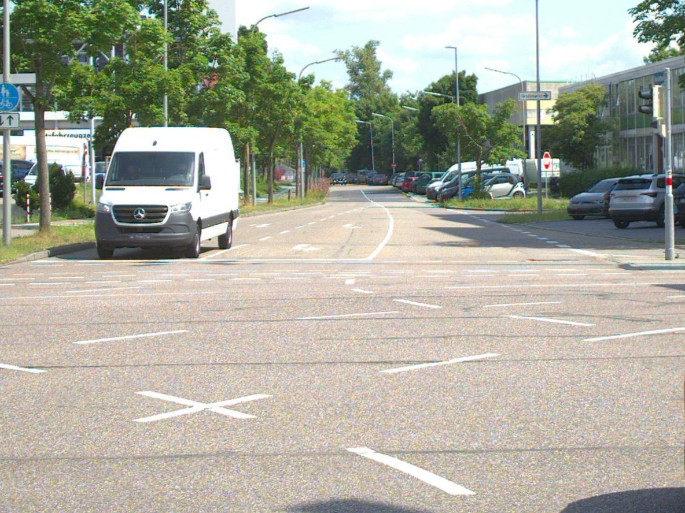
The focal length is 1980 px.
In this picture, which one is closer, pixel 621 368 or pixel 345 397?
pixel 345 397

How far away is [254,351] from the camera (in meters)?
16.1

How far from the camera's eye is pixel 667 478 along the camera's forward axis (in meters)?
9.88

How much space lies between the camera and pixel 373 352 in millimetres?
16097

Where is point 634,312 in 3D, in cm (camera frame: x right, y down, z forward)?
(291, 55, 1972)

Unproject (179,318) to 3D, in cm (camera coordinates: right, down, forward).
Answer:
(-157, 59, 1912)

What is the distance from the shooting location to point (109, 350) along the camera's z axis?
16.3 m

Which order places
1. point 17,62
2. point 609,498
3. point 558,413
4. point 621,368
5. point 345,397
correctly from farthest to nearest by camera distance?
point 17,62 → point 621,368 → point 345,397 → point 558,413 → point 609,498

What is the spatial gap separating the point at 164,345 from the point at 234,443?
5.79m

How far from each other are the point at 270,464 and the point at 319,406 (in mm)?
2262

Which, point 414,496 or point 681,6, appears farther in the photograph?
point 681,6

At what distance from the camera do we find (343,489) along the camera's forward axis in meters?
9.46

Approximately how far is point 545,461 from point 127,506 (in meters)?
2.36

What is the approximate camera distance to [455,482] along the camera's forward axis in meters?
9.62

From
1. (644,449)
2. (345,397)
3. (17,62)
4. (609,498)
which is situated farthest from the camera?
(17,62)

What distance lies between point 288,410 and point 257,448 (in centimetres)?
162

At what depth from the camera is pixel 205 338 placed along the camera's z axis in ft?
56.7

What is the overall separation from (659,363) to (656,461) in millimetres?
4988

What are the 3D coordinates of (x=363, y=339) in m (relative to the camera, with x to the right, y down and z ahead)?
(0.18, 0.71, 17.14)

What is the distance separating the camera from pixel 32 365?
15.1 m

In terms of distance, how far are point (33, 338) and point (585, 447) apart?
7.62 m

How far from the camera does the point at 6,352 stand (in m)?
16.1

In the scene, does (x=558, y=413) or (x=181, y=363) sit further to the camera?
(x=181, y=363)
